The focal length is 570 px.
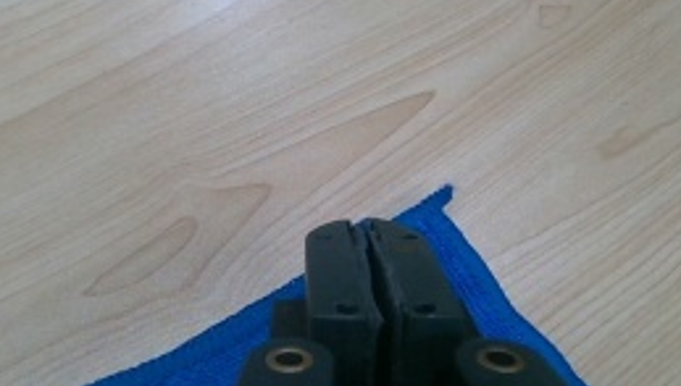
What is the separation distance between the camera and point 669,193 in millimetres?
205

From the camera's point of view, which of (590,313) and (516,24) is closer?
(590,313)

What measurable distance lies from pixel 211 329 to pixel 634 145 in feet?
0.54

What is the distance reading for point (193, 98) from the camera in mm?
188

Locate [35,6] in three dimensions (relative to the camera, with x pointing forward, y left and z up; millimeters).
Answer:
(196, 106, 65)

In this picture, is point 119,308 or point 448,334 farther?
point 119,308

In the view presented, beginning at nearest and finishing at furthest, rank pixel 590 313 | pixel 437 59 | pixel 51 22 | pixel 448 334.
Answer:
pixel 448 334 → pixel 590 313 → pixel 51 22 → pixel 437 59

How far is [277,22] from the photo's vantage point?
21.3cm

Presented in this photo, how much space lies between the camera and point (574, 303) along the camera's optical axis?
0.573 ft

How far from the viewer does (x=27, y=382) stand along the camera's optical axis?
0.13 m

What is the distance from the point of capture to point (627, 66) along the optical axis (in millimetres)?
235

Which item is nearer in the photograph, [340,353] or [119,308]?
[340,353]

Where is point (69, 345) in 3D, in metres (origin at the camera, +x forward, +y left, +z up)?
(0.140, 0.070, -0.039)

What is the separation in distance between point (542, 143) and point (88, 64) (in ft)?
0.52

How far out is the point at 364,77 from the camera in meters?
0.21

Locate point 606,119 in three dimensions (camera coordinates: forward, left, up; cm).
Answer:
(21.8, -9.7, 2.6)

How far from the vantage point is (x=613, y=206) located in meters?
0.20

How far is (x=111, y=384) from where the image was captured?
0.13 m

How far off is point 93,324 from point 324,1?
0.15m

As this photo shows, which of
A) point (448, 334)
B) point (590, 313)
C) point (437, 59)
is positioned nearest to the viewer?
point (448, 334)

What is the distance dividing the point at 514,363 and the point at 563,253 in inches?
4.76

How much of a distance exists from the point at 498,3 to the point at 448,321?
19.4 cm

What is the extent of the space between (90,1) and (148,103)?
0.167 feet
